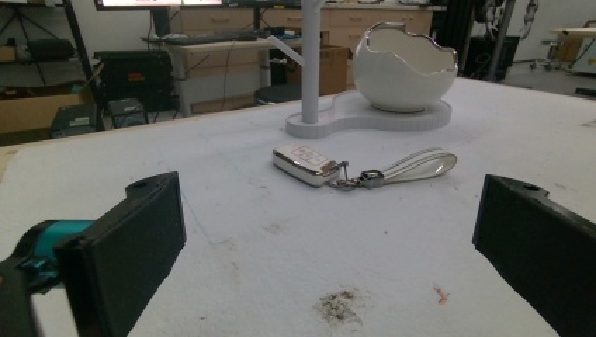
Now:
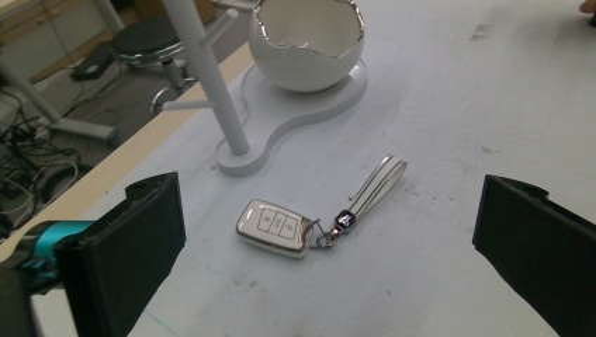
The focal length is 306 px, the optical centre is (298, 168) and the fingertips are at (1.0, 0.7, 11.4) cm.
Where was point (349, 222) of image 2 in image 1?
[375, 177]
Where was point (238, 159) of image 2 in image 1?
[303, 123]
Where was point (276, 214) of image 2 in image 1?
[311, 151]
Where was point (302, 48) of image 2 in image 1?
[395, 56]
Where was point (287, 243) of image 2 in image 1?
[309, 166]
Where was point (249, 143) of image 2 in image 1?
[318, 120]
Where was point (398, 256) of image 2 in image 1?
[412, 215]
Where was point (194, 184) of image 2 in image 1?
[260, 132]
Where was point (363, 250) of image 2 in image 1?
[377, 201]
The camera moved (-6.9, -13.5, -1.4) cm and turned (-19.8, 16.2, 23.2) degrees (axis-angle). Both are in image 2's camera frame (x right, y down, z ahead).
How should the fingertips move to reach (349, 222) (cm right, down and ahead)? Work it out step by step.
Match in image 1: (375, 177)
Lens distortion: small
With the camera's turn undone = (375, 177) rotated by (19.8, -16.2, -23.2) degrees = (266, 56)
Disparity in y = 56 − 222 = -166 px
Pixels from centre = 56 − 168 = -112 px
Depth = (focal length × move down − pixels from centre × move ahead) / disparity = (306 × (-13.5) − (-112) × (-1.4)) / (-166) = (-4131 − 156.8) / (-166) = -4287.8 / (-166) = 25.8 cm
Right of the camera = (x − centre x) × depth / focal length = (349 − 298) × 25.8 / 306 = 4.3 cm
Down from the camera = (y − centre y) × depth / focal length = (222 − 168) × 25.8 / 306 = 4.6 cm
Offset = (right, down, depth) − fingertips = (4.3, 4.6, 25.8) − (1.0, 0.7, 11.4) = (3.3, 3.9, 14.4) cm
Between the fingers? no
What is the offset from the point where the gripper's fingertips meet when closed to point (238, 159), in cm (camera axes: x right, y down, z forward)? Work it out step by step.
Match in image 1: (303, 123)
Lens distortion: small
With the camera's turn undone = (303, 123) rotated by (19.8, -16.2, -23.2) degrees = (165, 23)
Disparity in y = 23 − 159 = -136 px
Pixels from centre = 23 − 168 = -145 px
Depth = (focal length × move down − pixels from centre × move ahead) / disparity = (306 × (-13.5) − (-145) × (-1.4)) / (-136) = (-4131 − 203) / (-136) = -4334 / (-136) = 31.9 cm
Right of the camera = (x − centre x) × depth / focal length = (238 − 298) × 31.9 / 306 = -6.3 cm
Down from the camera = (y − centre y) × depth / focal length = (159 − 168) × 31.9 / 306 = -0.9 cm
Offset = (right, down, depth) − fingertips = (-6.3, -0.9, 31.9) − (1.0, 0.7, 11.4) = (-7.3, -1.6, 20.5) cm
Between the fingers? no
